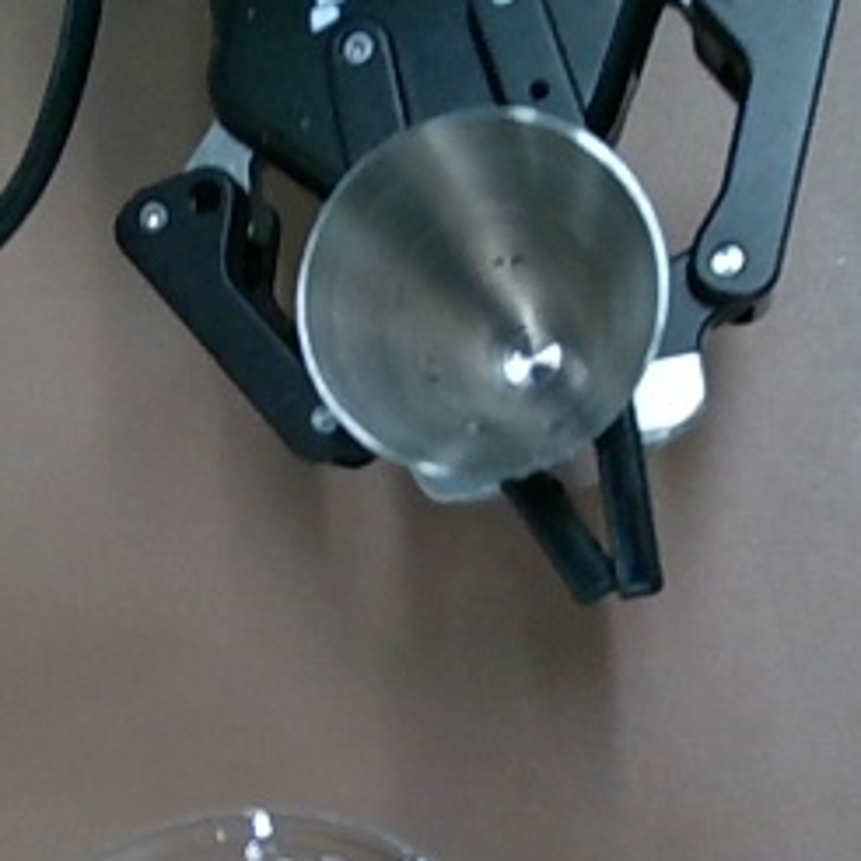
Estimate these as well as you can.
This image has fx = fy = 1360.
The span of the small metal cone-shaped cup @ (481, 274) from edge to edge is 1.9 inches.
